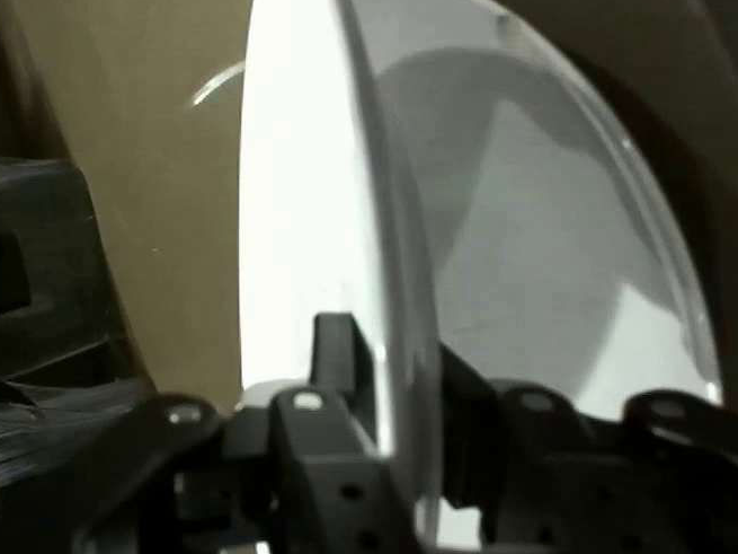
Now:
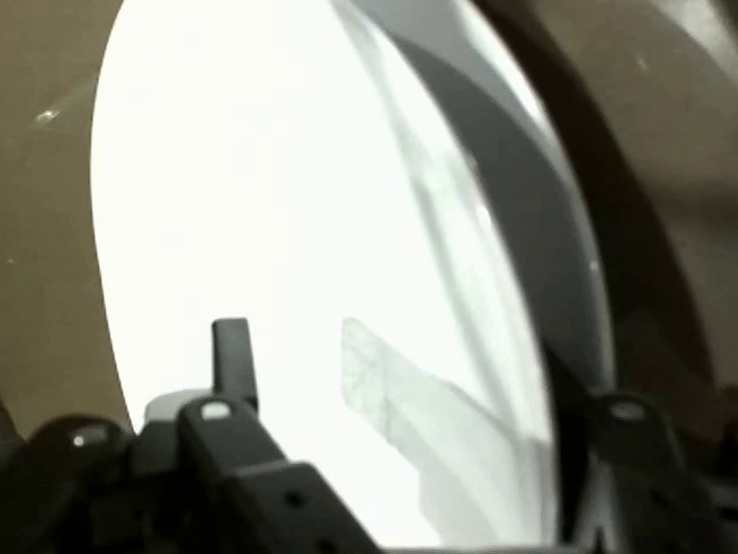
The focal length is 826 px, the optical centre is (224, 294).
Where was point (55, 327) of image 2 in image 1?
[194, 311]
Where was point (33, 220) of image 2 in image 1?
[175, 216]
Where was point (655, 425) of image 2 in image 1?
on the gripper
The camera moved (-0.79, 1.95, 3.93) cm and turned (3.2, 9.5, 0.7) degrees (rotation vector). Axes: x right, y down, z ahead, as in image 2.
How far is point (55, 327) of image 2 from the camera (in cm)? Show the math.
Same point in image 1: (194, 311)
Lens distortion: small
With the camera's turn undone = (194, 311) rotated by (-3.2, -9.5, -0.7) degrees = (55, 359)
Disparity in y = 359 - 327 = 32 px
Pixels from centre = 359 - 294 = 65 px
Depth = (focal length × move down - pixels from centre × move ahead) / disparity = (826 × 1.95 - 65 × 3.93) / 32 = (1610.7 - 255.45) / 32 = 1355.25 / 32 = 42.4 cm
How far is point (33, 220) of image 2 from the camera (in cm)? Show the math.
Same point in image 1: (175, 216)
Lens distortion: small
With the camera's turn undone = (175, 216) rotated by (-3.2, -9.5, -0.7) degrees = (35, 263)
Disparity in y = 263 - 220 = 43 px
Pixels from centre = 263 - 294 = -31 px
Depth = (focal length × move down - pixels from centre × move ahead) / disparity = (826 × 1.95 - (-31) × 3.93) / 43 = (1610.7 - (-121.83)) / 43 = 1732.53 / 43 = 40.3 cm
